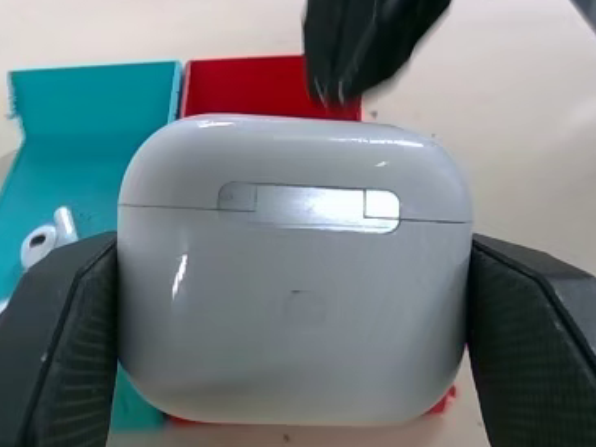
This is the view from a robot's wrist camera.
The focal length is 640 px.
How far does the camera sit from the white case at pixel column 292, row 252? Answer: 8.8cm.
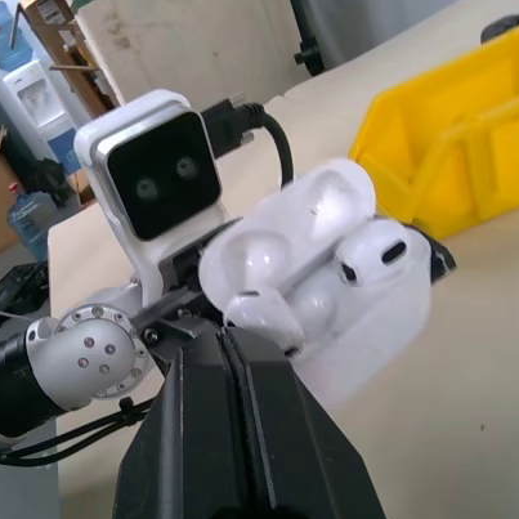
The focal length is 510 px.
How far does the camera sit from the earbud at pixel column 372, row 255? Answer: 12.1cm.
